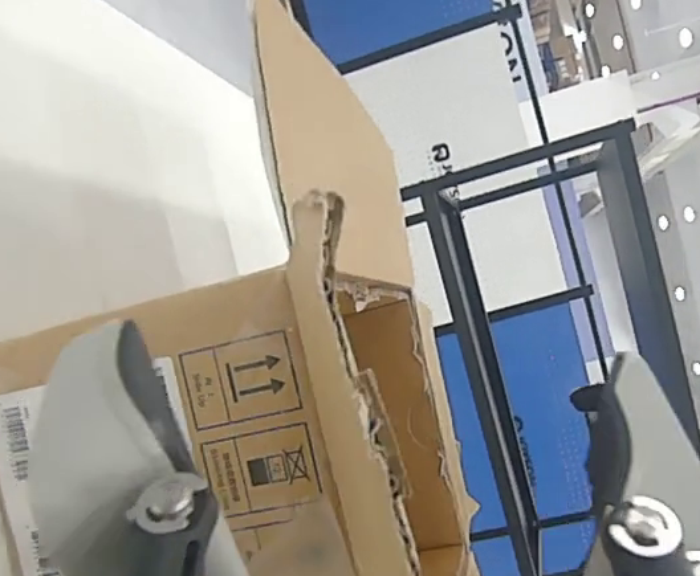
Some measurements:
- camera to pixel column 85, row 494 distance pls
Report lengths in millimetres. Write numbers in words.
- Ninety-one millimetres.
- What's nearer the camera in this picture, pixel column 472, row 146 or pixel column 199, row 160?
- Pixel column 199, row 160.
- Which has the lower depth value, pixel column 1, row 190 or pixel column 635, row 56?
- Pixel column 1, row 190.
- Give the depth of pixel column 480, row 257 relative to the camera. Report lengths in millimetres. Write numbers in words.
- Three thousand two hundred sixty-eight millimetres.
